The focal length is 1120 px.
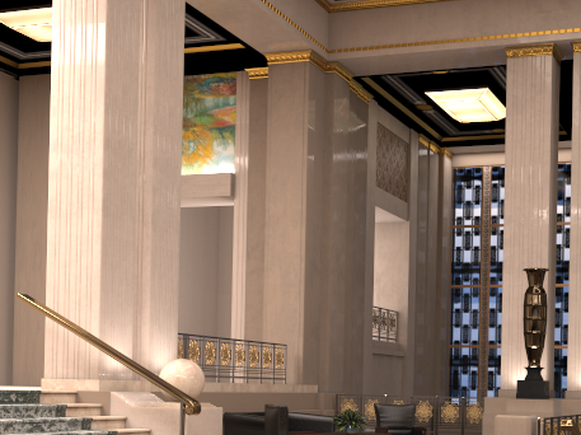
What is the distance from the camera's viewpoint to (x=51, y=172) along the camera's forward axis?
12808 millimetres

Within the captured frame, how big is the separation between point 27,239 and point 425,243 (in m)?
8.42

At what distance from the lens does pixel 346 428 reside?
571 inches

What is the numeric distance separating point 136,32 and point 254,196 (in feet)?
19.7

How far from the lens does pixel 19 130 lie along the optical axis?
2019cm

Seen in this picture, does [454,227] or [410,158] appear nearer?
[410,158]

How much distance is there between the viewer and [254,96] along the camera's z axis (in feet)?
63.2

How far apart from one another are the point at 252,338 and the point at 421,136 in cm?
710

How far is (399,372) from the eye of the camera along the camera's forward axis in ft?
73.2

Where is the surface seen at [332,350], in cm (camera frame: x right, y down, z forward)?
(68, 216, 1822)

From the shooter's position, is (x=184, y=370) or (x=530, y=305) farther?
(x=530, y=305)

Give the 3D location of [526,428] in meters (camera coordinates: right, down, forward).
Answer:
(2.47, 2.18, 11.43)

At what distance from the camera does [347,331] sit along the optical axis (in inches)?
758

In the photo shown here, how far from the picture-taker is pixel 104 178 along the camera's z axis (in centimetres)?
1257

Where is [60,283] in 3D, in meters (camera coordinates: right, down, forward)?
(-2.53, 0.74, 12.56)

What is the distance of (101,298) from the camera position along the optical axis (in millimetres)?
12353

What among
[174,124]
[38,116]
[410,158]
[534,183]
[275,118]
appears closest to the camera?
[174,124]

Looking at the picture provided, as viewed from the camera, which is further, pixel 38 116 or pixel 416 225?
pixel 416 225

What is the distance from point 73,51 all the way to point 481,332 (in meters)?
14.0

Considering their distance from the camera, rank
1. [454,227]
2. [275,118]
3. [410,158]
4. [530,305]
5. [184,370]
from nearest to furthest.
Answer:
1. [184,370]
2. [530,305]
3. [275,118]
4. [410,158]
5. [454,227]

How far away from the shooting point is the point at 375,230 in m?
23.1

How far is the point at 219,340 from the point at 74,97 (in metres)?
4.09

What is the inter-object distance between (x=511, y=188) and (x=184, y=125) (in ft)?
19.3
